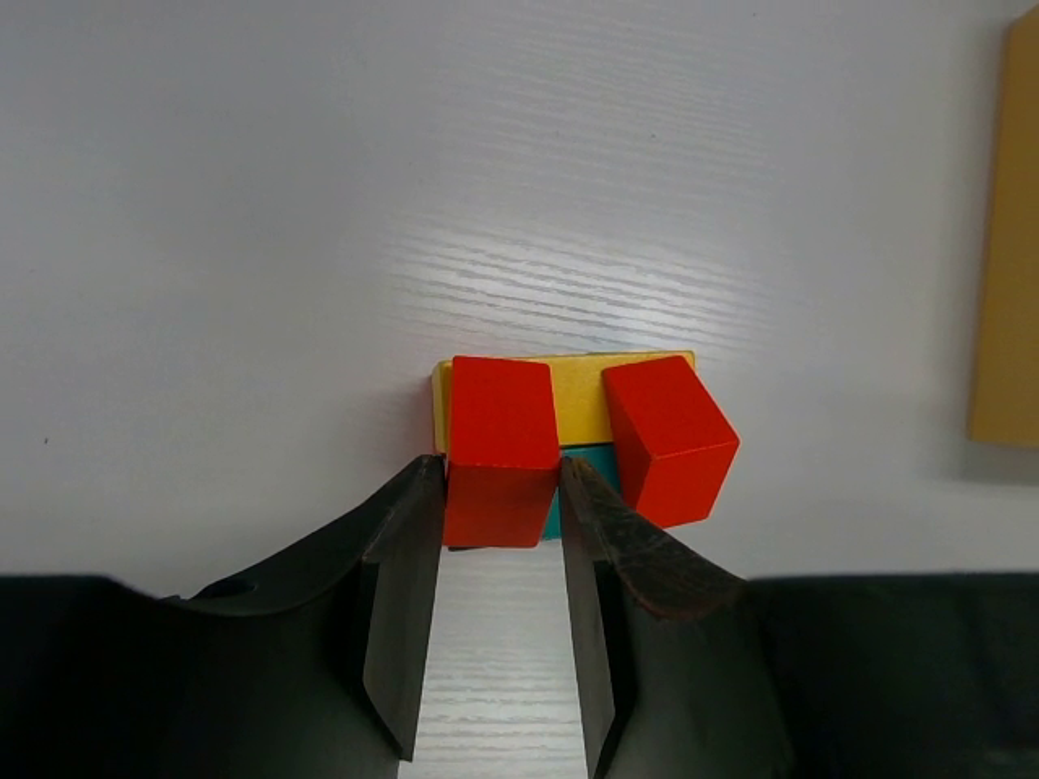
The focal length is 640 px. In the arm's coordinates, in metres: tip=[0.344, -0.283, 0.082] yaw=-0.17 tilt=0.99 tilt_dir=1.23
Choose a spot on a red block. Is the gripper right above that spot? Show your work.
Red block: pixel (676, 442)
Where the gripper would land: (498, 467)
Offset right in the picture ~ 0.046 m
Offset up in the picture ~ 0.006 m
Picture right, in the arm's axes = (cos(yaw), sin(yaw)) = (cos(-0.17), sin(-0.17)) = (0.986, -0.169)
Picture up, in the arm's axes = (-sin(yaw), cos(yaw)) = (0.169, 0.986)
Move = offset right * picture right + offset up * picture up = 0.046 * (0.986, -0.169) + 0.006 * (0.169, 0.986) = (0.046, -0.002) m
New position = tip + move = (0.344, -0.283) + (0.046, -0.002) = (0.390, -0.285) m
Distance to move = sqrt(0.046**2 + (-0.002)**2) = 0.046 m
Lined up (within 0.02 m)? 0.046 >= 0.02, so no
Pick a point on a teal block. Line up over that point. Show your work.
Teal block: pixel (601, 453)
Where the gripper would land: (498, 467)
Offset right in the picture ~ 0.034 m
Offset up in the picture ~ 0.003 m
Picture right, in the arm's axes = (cos(yaw), sin(yaw)) = (cos(-0.17), sin(-0.17)) = (0.986, -0.169)
Picture up, in the arm's axes = (-sin(yaw), cos(yaw)) = (0.169, 0.986)
Move = offset right * picture right + offset up * picture up = 0.034 * (0.986, -0.169) + 0.003 * (0.169, 0.986) = (0.034, -0.003) m
New position = tip + move = (0.344, -0.283) + (0.034, -0.003) = (0.378, -0.286) m
Distance to move = sqrt(0.034**2 + (-0.003)**2) = 0.034 m
Lined up to begin with (within 0.02 m)? 0.034 >= 0.02, so no
